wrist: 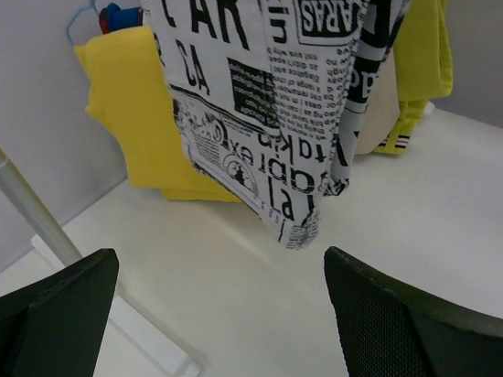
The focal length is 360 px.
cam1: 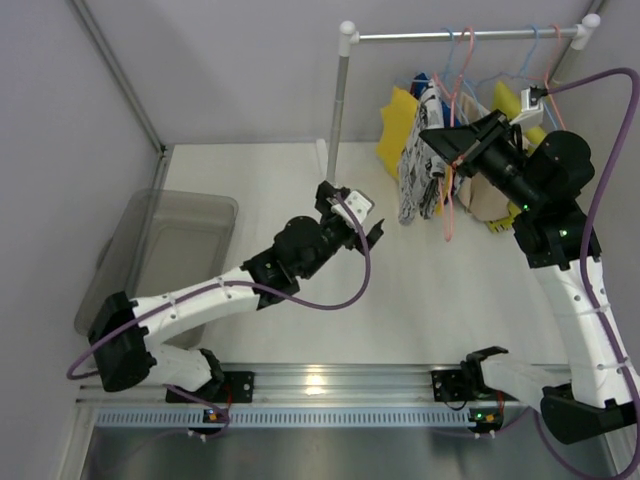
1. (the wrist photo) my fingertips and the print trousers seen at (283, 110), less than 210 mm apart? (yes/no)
Yes.
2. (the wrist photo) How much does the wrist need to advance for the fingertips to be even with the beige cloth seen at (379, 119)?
Approx. 340 mm.
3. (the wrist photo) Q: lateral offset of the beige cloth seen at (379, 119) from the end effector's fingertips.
Right 227 mm.
